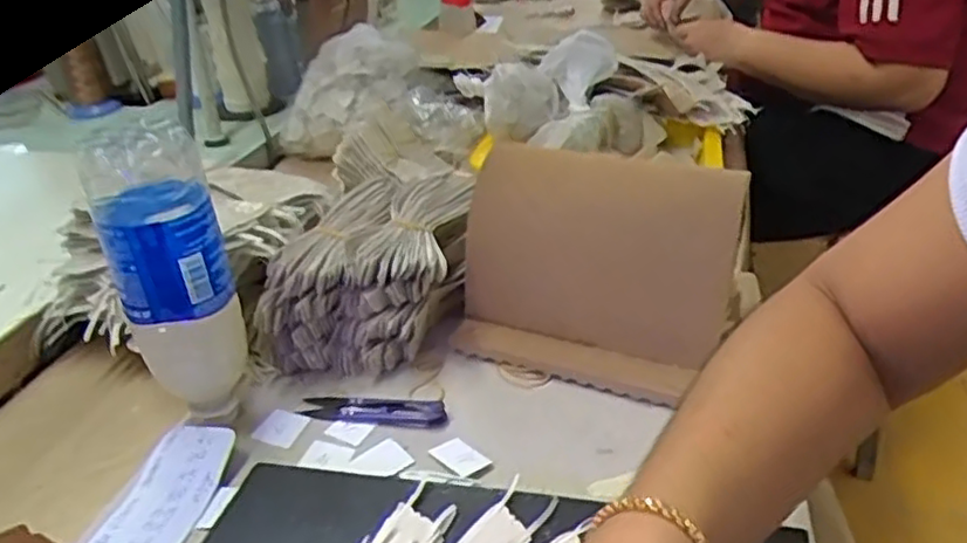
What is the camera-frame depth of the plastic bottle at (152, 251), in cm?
47.6
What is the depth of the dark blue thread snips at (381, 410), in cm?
52.0
